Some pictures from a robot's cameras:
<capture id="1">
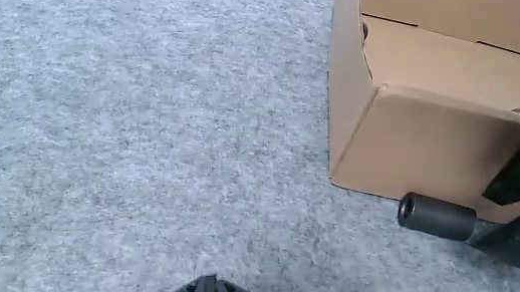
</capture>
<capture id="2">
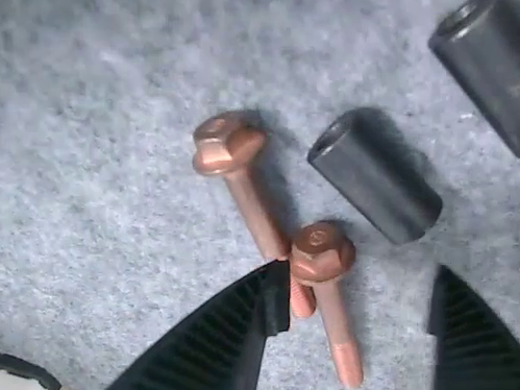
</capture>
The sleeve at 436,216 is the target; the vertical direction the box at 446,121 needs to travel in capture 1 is down.
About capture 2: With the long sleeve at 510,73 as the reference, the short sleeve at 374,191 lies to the left in the picture.
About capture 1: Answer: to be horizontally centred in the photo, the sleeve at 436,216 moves left.
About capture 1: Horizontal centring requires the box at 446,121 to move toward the left.
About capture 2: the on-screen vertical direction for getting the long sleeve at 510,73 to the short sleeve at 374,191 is down
